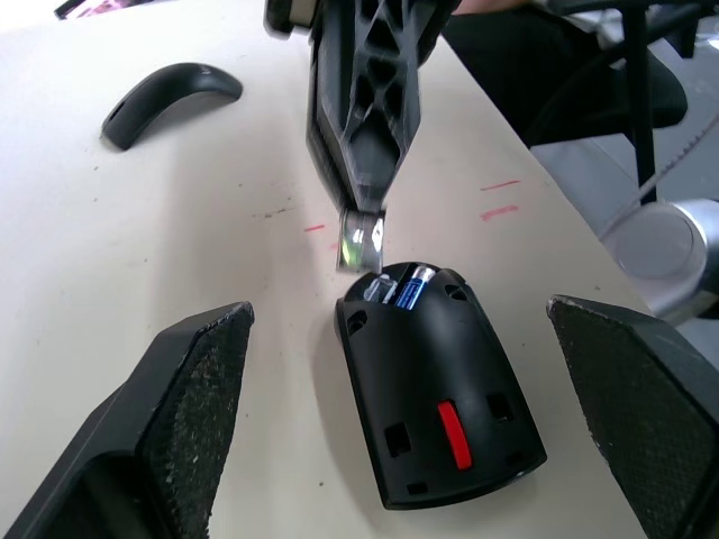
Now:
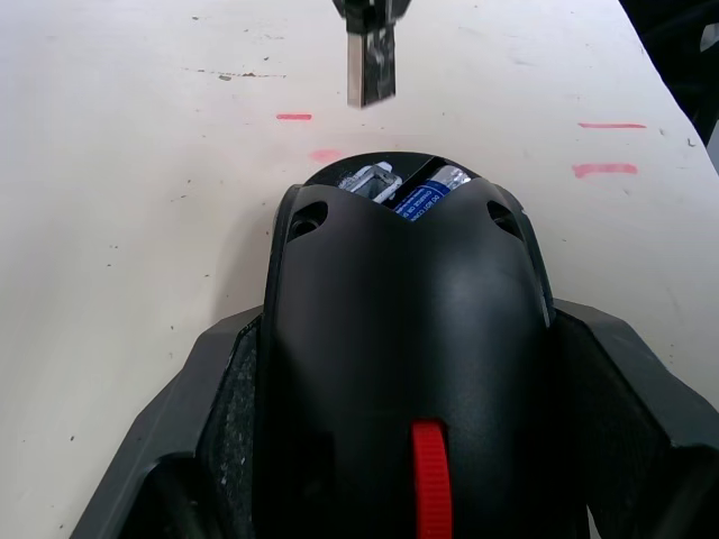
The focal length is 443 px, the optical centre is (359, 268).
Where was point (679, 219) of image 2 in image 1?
[545, 229]
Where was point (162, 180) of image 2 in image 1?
[251, 281]
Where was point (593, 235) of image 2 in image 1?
[496, 251]
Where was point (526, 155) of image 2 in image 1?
[451, 216]
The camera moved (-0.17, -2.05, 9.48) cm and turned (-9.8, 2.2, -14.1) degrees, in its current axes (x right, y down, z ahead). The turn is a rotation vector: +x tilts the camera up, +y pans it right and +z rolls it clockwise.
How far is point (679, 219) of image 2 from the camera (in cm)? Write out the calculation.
In image 1: (545, 229)
Lens distortion: small
Corrected for the turn = (545, 229) rotated by (9.8, -2.2, 14.1) degrees = (542, 198)
Parallax in x = 542 - 679 = -137 px
Pixels from centre = 542 - 359 = 183 px
Depth = (focal length * move right - pixels from centre * move ahead) / parallax = (443 * (-0.17) - 183 * 9.48) / (-137) = (-75.31 - 1734.84) / (-137) = -1810.15 / (-137) = 13.2 cm
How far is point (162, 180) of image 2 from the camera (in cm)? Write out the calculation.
In image 1: (251, 281)
Lens distortion: small
Corrected for the turn = (251, 281) rotated by (9.8, -2.2, 14.1) degrees = (241, 176)
Parallax in x = 241 - 162 = 79 px
Pixels from centre = 241 - 359 = -118 px
Depth = (focal length * move right - pixels from centre * move ahead) / parallax = (443 * (-0.17) - (-118) * 9.48) / 79 = (-75.31 - (-1118.64)) / 79 = 1043.33 / 79 = 13.2 cm
